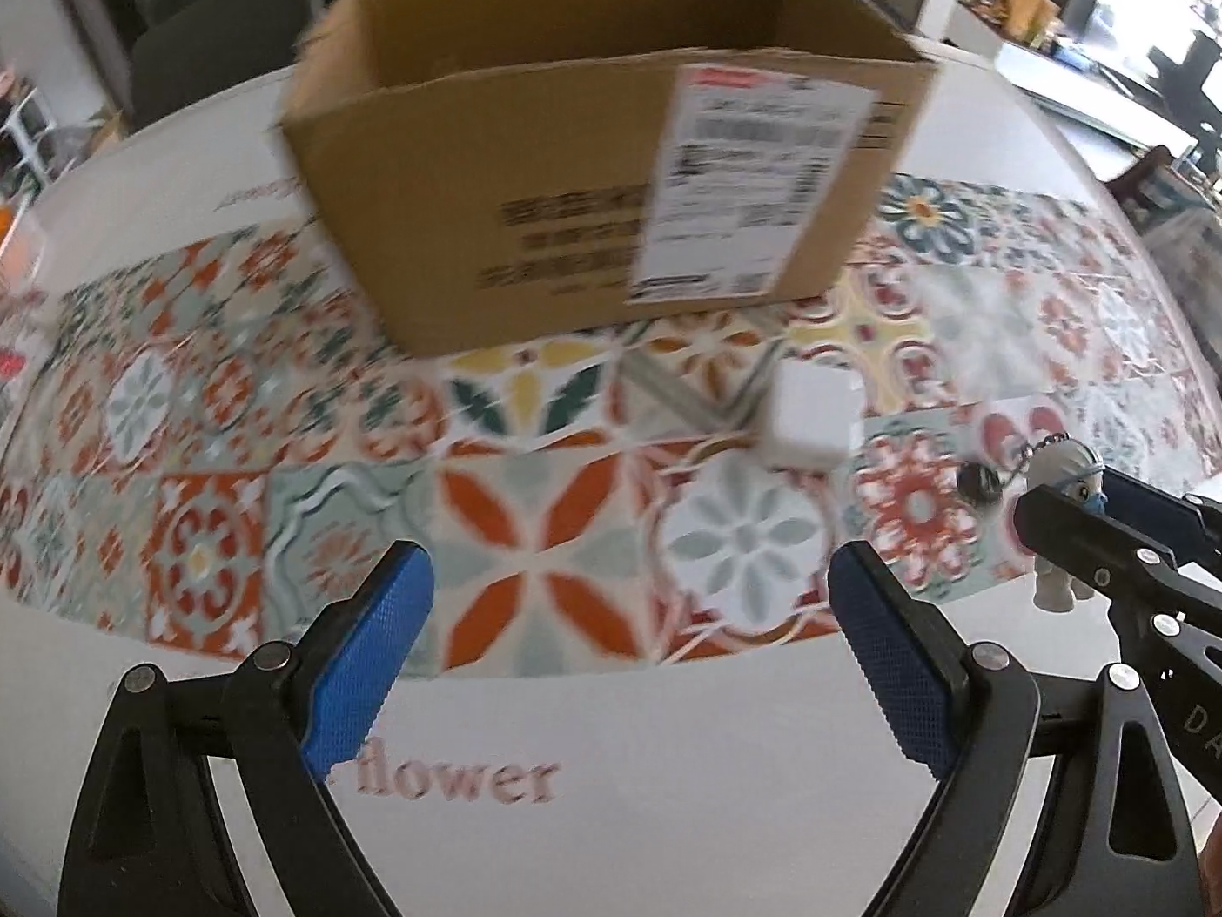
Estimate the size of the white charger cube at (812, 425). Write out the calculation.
True span ≈ 4.8 cm
Edge pixels: (807, 471), (819, 363)
Span in pixels = √((819 − 807)² + (471 − 363)²) = 109 px
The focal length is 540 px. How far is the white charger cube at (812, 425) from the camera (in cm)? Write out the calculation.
Distance = focal length × true span ÷ span in pixels = 540 × 4.8 ÷ 109 = 23.8 cm
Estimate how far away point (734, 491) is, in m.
0.23
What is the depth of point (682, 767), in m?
0.18
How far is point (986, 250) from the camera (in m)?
0.31
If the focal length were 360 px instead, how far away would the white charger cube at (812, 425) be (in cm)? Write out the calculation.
Distance = focal length × true span ÷ span in pixels = 360 × 4.8 ÷ 109 = 15.9 cm
